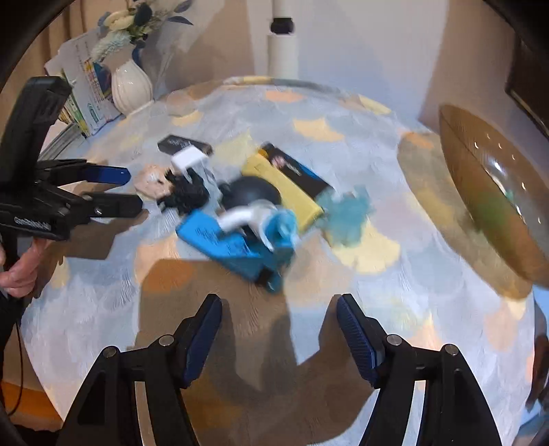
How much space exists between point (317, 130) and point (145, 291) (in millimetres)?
223

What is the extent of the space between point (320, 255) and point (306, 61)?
0.36 metres

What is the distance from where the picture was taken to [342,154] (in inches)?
7.41

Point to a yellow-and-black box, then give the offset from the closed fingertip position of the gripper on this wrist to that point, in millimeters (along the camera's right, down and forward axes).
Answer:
(292,178), offset (10, -83, 22)

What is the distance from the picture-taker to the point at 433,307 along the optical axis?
0.11 metres

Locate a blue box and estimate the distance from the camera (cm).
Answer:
(226, 245), 12.8 cm

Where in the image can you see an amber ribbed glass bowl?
(491,192)

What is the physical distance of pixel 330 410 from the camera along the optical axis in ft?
0.28

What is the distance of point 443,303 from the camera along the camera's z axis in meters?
0.11

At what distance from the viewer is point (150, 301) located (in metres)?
0.12

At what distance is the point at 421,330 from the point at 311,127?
0.22 meters

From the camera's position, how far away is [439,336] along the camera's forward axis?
9.8 cm

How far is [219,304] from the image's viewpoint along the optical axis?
110mm

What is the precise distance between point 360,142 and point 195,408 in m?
0.27

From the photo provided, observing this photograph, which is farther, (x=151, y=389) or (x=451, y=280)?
(x=451, y=280)

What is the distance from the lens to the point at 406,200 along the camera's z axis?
0.517 ft

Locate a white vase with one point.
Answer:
(132, 86)

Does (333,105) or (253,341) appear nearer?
(253,341)

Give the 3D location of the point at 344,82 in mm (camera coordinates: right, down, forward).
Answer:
(120, -286, 284)

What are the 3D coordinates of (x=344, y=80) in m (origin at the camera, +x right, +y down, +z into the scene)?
(0.120, -0.289, 0.279)

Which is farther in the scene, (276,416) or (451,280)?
(451,280)
